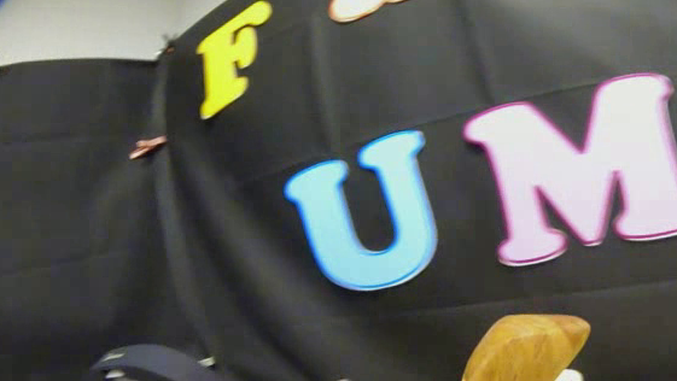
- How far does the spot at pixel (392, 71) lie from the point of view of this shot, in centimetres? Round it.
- Maybe 73 centimetres.
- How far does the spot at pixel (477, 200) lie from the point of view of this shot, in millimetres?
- It's about 631 millimetres away.
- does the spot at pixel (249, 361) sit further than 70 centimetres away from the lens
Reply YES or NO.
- YES
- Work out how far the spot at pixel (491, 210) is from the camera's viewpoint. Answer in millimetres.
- Close to 614 millimetres.
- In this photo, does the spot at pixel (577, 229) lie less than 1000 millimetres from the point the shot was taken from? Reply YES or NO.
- YES
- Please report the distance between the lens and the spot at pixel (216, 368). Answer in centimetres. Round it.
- 113 centimetres.
